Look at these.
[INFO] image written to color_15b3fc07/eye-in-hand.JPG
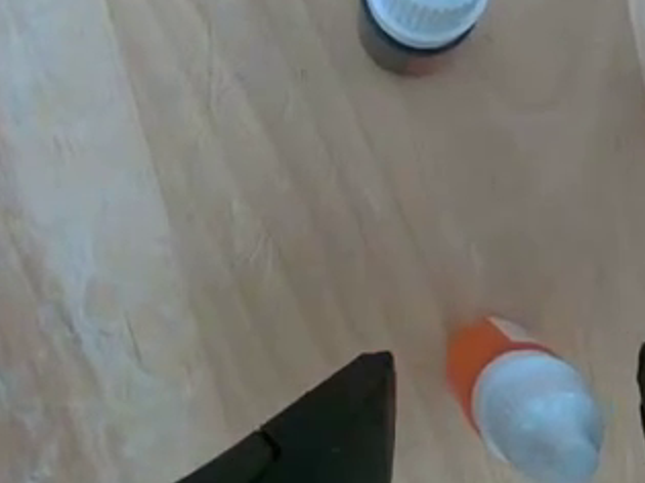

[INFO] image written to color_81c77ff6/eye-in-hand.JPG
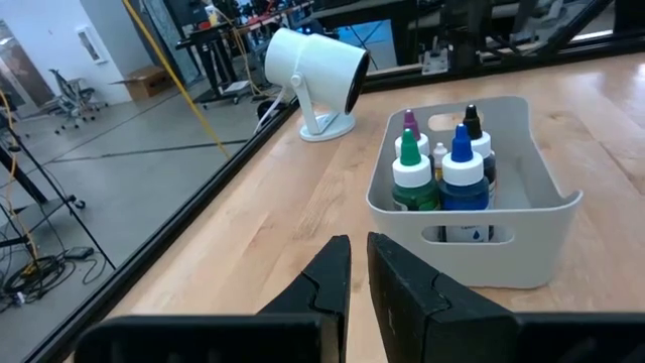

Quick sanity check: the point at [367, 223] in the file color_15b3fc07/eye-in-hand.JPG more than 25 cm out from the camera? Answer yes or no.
No.
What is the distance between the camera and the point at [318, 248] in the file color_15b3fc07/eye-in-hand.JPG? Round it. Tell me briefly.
Maybe 13 cm.
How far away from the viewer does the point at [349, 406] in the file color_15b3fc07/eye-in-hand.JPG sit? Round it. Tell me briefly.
8 cm from the camera.
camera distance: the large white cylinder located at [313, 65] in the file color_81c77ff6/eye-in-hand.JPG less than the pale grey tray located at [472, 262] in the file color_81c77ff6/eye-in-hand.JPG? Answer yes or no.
No.
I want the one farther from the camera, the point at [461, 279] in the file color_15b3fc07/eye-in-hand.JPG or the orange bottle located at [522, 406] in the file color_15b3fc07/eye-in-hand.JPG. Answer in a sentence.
The point at [461, 279] in the file color_15b3fc07/eye-in-hand.JPG is further.
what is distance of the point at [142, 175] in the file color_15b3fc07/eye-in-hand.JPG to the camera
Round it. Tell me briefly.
13 cm.
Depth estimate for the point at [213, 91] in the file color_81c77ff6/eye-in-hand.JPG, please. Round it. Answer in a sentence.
That's 418 cm.
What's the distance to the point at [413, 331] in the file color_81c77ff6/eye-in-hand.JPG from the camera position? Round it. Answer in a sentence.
The camera is 7 cm from the point at [413, 331] in the file color_81c77ff6/eye-in-hand.JPG.
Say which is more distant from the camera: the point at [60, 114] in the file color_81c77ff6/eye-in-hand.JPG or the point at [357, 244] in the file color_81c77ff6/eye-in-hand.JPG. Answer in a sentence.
The point at [60, 114] in the file color_81c77ff6/eye-in-hand.JPG is more distant.
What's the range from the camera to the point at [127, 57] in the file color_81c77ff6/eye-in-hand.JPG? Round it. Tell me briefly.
Depth: 506 cm.
